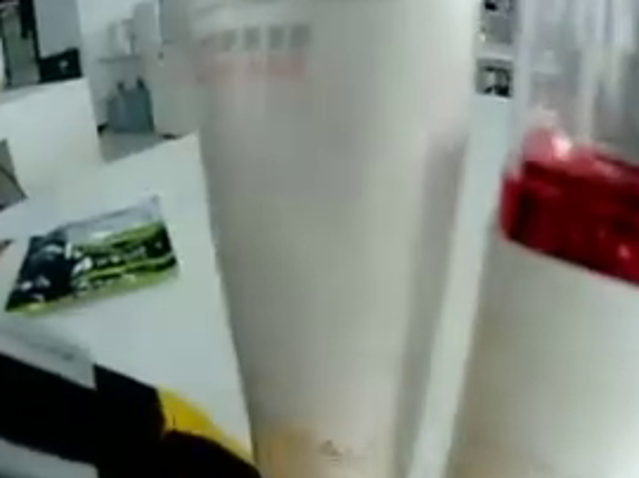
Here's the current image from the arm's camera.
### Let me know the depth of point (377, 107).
Around 2.6 inches.

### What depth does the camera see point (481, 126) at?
Around 26.8 inches.

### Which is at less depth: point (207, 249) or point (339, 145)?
Point (339, 145).

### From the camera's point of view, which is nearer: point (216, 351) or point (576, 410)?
Point (576, 410).

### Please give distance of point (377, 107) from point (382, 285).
Around 1.1 inches.

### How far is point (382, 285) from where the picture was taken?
Around 3.1 inches.

